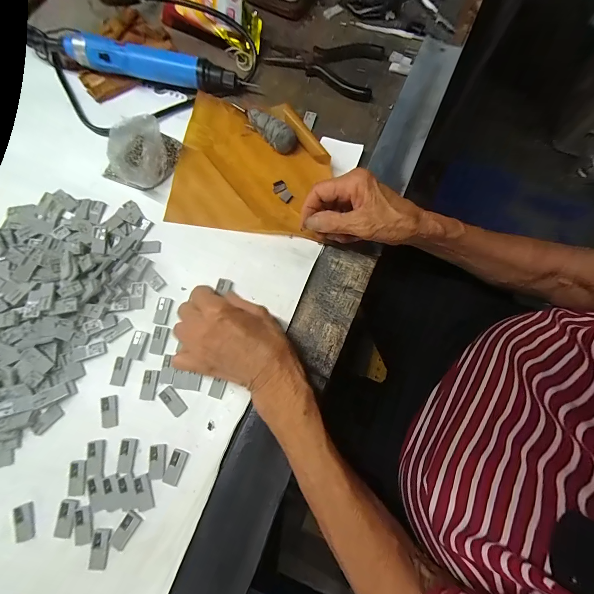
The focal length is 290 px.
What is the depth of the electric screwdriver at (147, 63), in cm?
37.2
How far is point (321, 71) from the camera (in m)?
0.39
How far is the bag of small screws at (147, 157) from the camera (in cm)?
34.1
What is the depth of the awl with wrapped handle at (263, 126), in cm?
35.3
